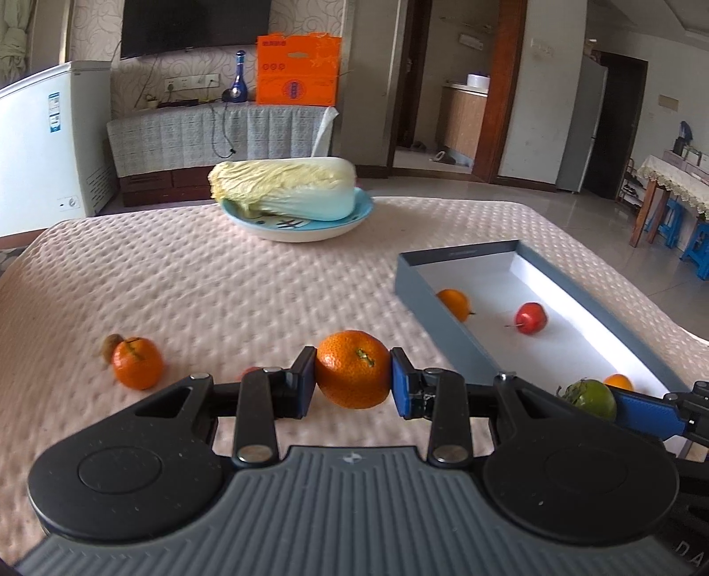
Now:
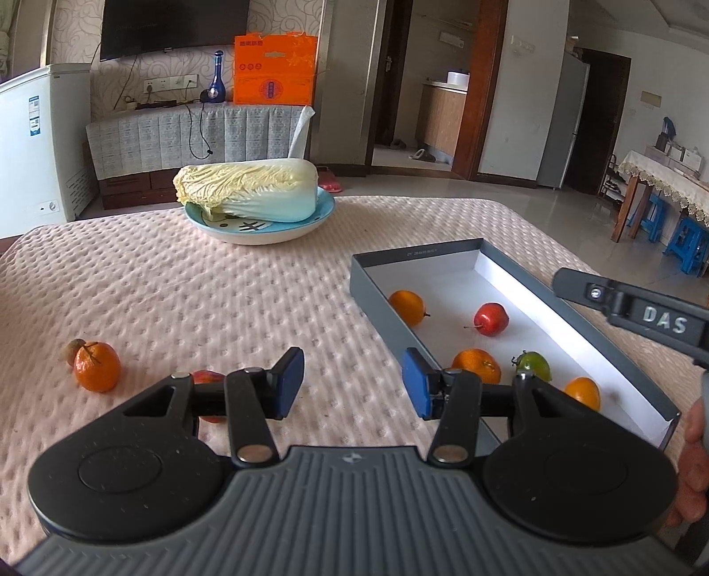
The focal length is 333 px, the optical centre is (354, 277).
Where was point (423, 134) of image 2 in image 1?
[443, 136]
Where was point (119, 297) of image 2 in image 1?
[156, 291]
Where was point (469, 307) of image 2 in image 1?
[509, 306]
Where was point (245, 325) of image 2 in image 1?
[292, 322]
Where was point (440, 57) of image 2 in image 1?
[459, 60]
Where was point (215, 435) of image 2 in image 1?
hidden
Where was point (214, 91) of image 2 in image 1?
[236, 91]
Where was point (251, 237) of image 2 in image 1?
[291, 234]
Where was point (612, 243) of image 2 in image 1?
[630, 248]
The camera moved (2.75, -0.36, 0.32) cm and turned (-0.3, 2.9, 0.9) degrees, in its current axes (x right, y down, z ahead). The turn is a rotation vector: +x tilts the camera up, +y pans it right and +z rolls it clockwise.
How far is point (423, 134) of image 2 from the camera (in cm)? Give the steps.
Same point in image 1: (443, 136)
Lens distortion: too large to triangulate
Depth ≈ 331.6 cm
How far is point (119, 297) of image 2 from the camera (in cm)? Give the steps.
Same point in image 1: (156, 291)
Lens distortion: too large to triangulate
Depth ≈ 27.5 cm
